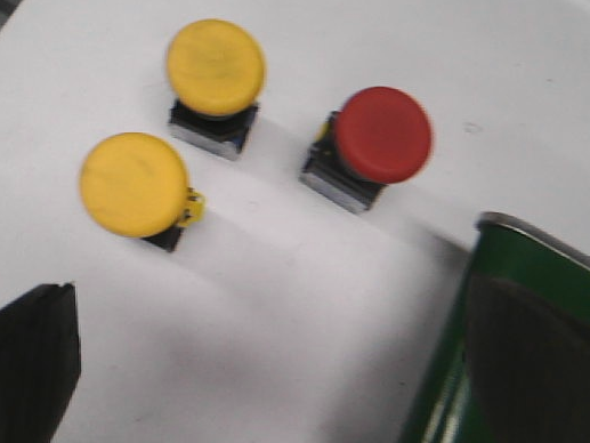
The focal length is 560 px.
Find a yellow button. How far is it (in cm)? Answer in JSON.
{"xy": [216, 65], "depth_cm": 21.3}
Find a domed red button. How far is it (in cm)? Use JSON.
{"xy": [382, 134], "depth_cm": 21.5}
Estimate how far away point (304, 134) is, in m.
0.291
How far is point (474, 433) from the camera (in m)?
0.201
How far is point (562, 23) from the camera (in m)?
0.325
